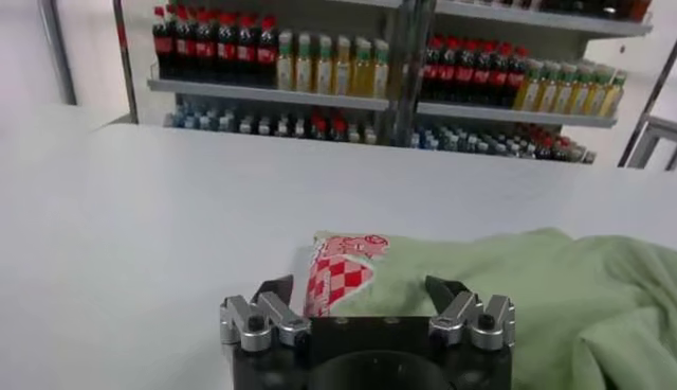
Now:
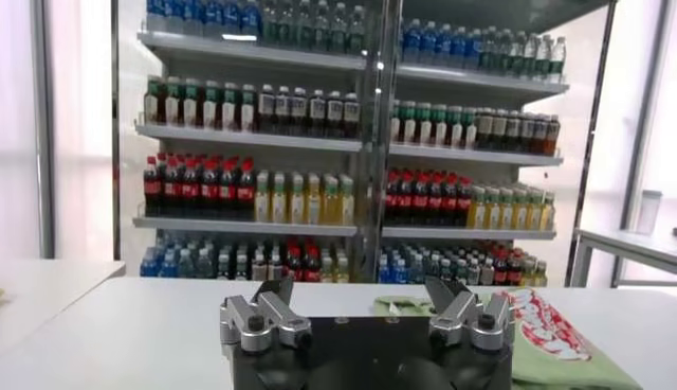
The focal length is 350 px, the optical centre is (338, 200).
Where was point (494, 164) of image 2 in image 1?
[560, 33]
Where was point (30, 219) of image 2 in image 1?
[49, 82]
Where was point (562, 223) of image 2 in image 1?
[627, 110]
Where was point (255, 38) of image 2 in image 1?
out of view
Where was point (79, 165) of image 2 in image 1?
[89, 18]
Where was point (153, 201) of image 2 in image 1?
[167, 61]
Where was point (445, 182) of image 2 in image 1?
[497, 53]
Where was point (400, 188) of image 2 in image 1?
[442, 57]
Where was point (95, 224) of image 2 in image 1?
[115, 90]
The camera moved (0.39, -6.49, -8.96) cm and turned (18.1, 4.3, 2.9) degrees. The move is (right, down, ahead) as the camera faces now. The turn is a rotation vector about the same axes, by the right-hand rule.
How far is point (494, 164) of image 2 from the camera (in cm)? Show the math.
Match in image 1: (560, 33)
Lens distortion: small
Without the rotation = (560, 33) rotated by (-18.1, -4.3, -2.9) degrees = (502, 150)
Parallax in y = 150 - 164 = -14 px
Pixels from centre = 150 - 200 = -50 px
Depth = (focal length × move down - pixels from centre × move ahead) / parallax = (350 × (-6.49) - (-50) × (-8.96)) / (-14) = (-2271.5 - 448) / (-14) = -2719.5 / (-14) = 194.2 cm
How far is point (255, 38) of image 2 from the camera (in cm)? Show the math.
Match in image 1: out of view, so can't triangulate
Estimated depth ≈ 143.0 cm
